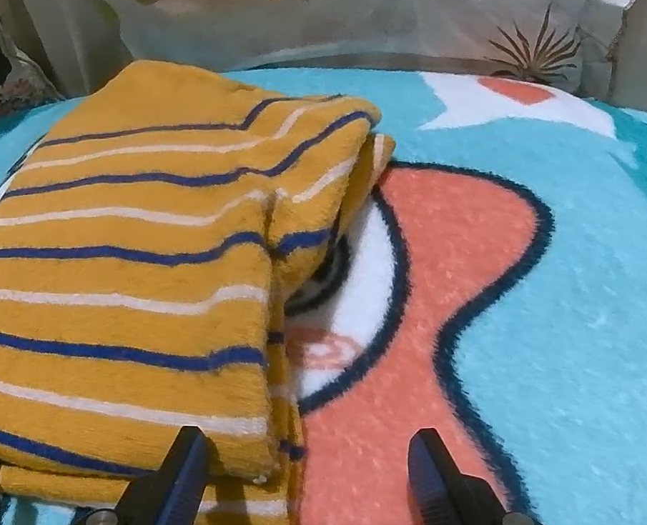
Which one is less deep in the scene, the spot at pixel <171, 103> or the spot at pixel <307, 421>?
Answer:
The spot at pixel <307, 421>.
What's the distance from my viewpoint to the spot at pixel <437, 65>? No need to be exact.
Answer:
About 0.33 meters.
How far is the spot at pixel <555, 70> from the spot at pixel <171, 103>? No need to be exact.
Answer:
About 0.32 meters.
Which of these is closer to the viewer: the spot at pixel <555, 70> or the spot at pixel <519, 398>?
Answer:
The spot at pixel <519, 398>.
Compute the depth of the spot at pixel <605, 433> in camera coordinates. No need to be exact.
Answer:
About 0.15 meters.
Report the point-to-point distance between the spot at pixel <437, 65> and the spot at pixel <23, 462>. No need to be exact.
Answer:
About 0.38 meters.
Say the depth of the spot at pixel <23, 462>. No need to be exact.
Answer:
About 0.13 meters.
